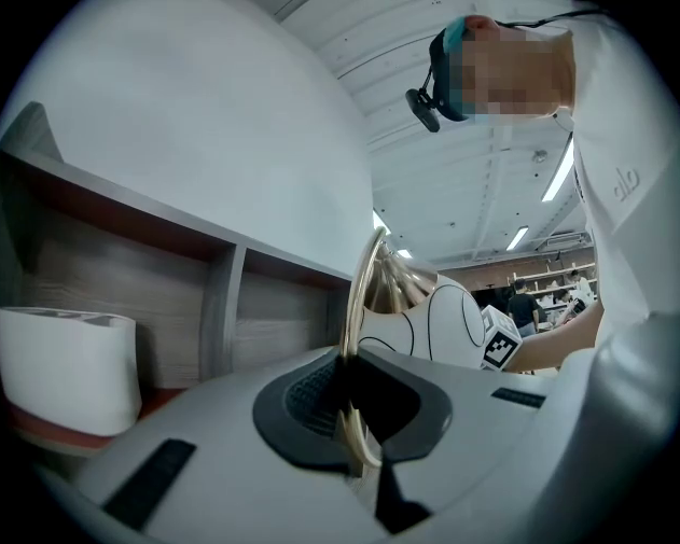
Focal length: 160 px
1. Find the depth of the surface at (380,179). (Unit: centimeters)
approx. 205.7 cm
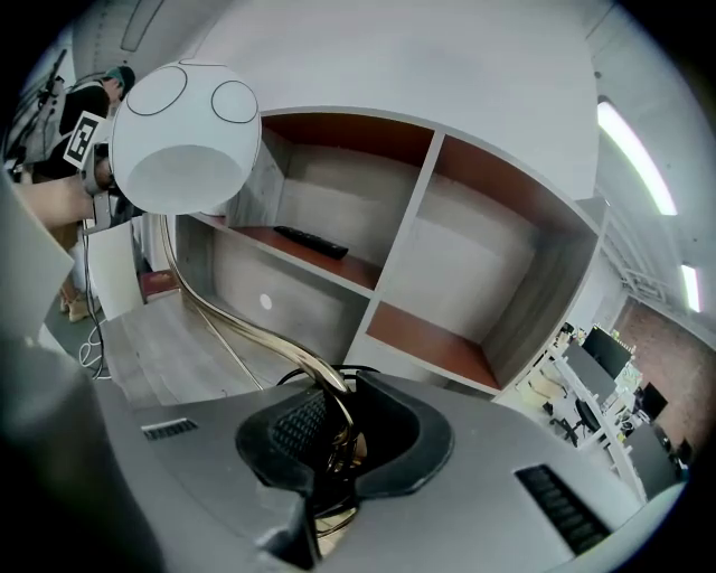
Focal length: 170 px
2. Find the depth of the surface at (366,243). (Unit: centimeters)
approx. 33.5 cm
